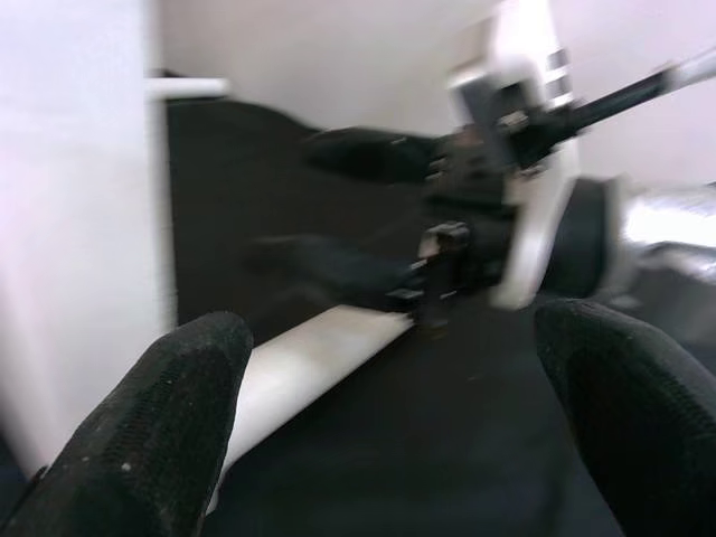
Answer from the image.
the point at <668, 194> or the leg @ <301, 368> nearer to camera the point at <668, 194>
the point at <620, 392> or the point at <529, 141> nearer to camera the point at <620, 392>
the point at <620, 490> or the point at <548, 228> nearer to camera the point at <620, 490>
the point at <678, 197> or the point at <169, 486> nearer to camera the point at <169, 486>
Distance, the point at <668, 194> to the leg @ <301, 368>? 203 mm
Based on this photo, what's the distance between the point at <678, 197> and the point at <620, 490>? 161 mm
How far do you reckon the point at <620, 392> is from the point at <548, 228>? 119 mm
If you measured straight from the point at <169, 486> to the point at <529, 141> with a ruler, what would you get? 162 mm
